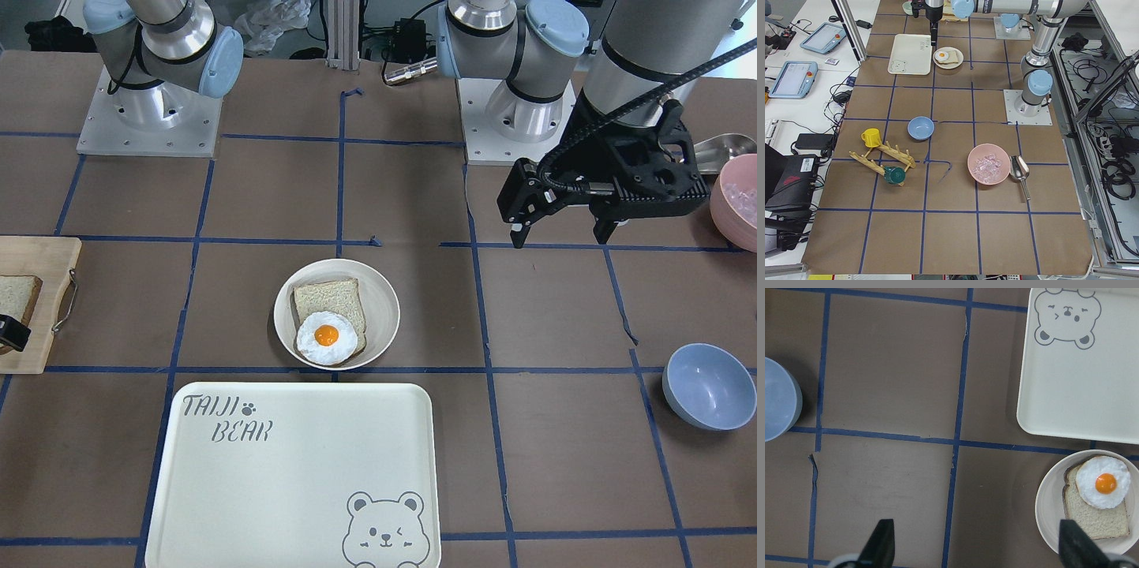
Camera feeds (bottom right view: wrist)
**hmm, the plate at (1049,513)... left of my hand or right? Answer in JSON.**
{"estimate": "right"}

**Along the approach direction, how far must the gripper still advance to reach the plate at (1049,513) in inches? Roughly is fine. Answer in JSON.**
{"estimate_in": 12}

